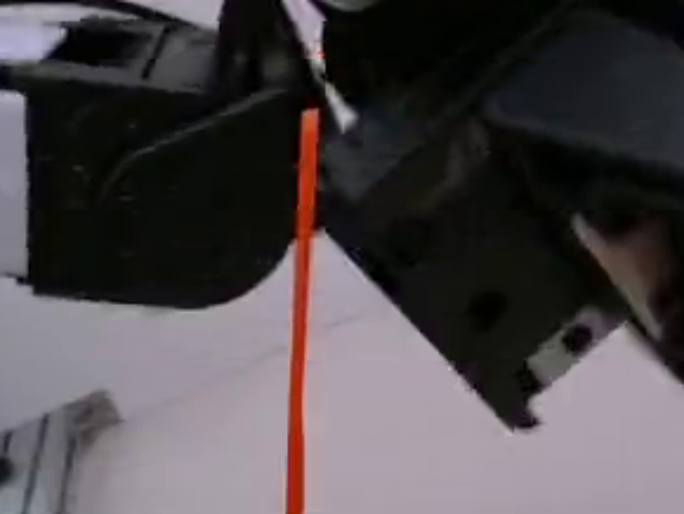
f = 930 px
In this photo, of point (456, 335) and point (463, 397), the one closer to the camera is point (456, 335).
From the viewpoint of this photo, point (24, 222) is 0.221 metres away.
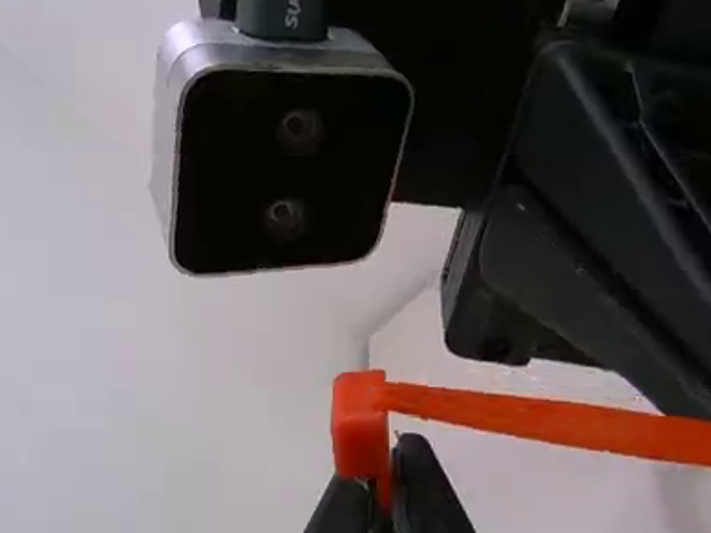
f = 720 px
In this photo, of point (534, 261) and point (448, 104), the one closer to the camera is point (534, 261).
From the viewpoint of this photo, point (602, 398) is 0.618 metres away.
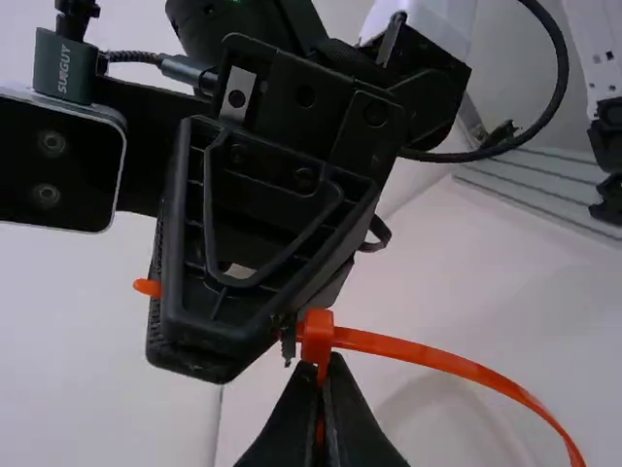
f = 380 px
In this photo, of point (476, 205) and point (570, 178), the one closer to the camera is point (570, 178).
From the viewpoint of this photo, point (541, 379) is 0.406 metres away.
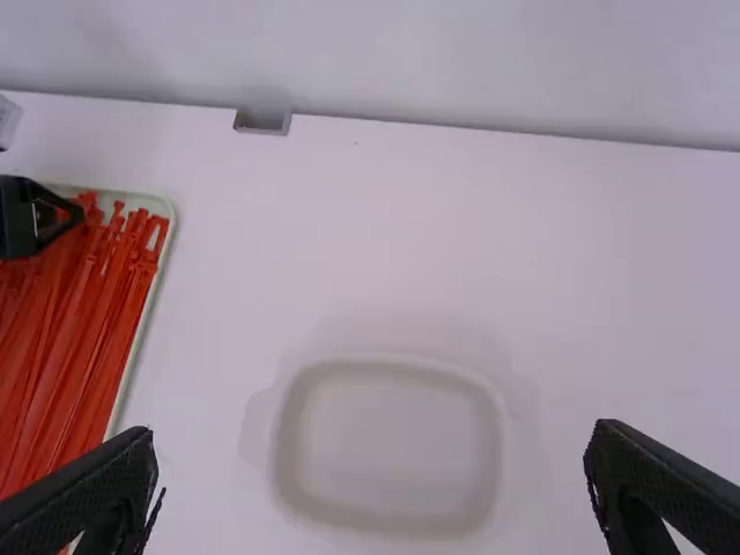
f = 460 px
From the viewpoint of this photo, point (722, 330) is 0.428 metres away.
